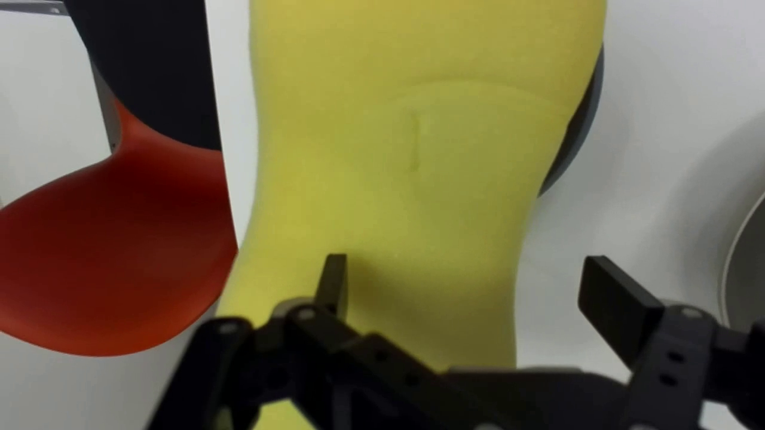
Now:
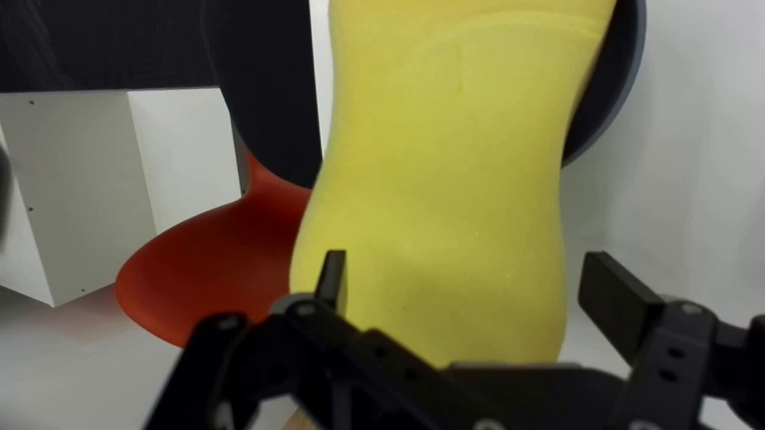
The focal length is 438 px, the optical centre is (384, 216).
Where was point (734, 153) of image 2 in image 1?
[642, 185]
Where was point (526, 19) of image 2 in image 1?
[498, 96]
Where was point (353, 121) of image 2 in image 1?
[291, 188]
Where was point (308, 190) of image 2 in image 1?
[199, 148]
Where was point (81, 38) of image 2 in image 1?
out of view
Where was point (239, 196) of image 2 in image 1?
[108, 150]
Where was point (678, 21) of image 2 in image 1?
[612, 56]
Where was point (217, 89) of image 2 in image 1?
[71, 17]
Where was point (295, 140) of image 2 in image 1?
[180, 90]
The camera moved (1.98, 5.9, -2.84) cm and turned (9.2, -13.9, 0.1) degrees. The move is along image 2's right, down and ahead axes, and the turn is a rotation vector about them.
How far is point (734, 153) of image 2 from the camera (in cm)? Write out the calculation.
Same point in image 1: (642, 185)
Lens distortion: small
Without the rotation = (642, 185) rotated by (-9.2, 13.9, -0.1) degrees = (814, 256)
Parallax in y = 256 - 153 = 103 px
Pixels from centre = 256 - 216 = 40 px
Depth = (focal length × move down - pixels from centre × move ahead) / parallax = (438 × 5.9 - 40 × (-2.84)) / 103 = (2584.2 - (-113.6)) / 103 = 2697.8 / 103 = 26.2 cm
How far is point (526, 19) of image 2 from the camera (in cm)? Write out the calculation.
Same point in image 1: (498, 96)
Lens distortion: small
Without the rotation = (498, 96) rotated by (-9.2, 13.9, -0.1) degrees = (616, 161)
Parallax in y = 161 - 19 = 142 px
Pixels from centre = 161 - 216 = -55 px
Depth = (focal length × move down - pixels from centre × move ahead) / parallax = (438 × 5.9 - (-55) × (-2.84)) / 142 = (2584.2 - 156.2) / 142 = 2428 / 142 = 17.1 cm
